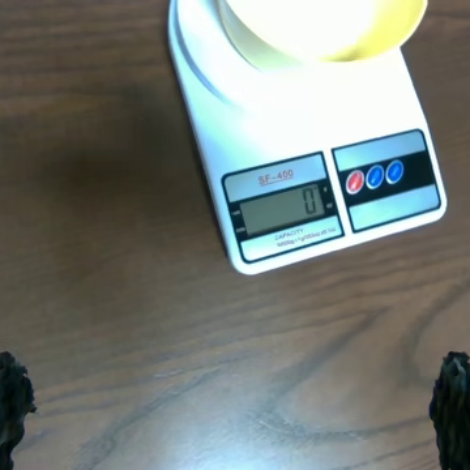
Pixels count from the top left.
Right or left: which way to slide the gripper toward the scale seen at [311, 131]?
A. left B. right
B.
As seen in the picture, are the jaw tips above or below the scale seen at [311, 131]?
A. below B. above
A.
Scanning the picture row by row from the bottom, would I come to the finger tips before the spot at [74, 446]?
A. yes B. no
B.
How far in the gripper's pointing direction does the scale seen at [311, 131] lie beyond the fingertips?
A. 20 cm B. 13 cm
A.
